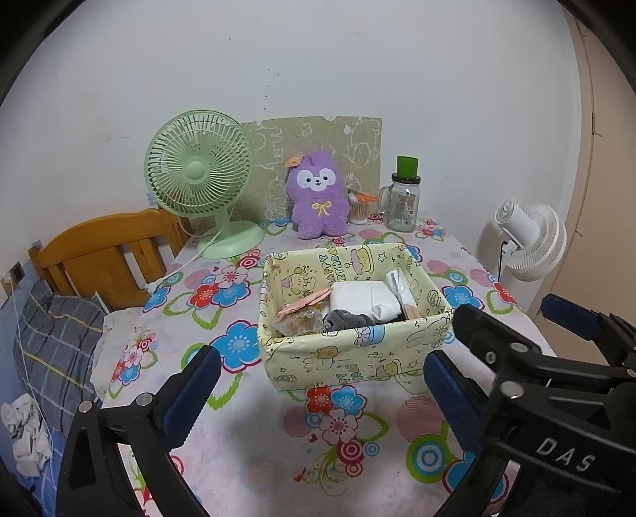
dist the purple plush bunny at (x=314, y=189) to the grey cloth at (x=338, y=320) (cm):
38
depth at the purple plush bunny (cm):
53
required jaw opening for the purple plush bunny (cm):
12
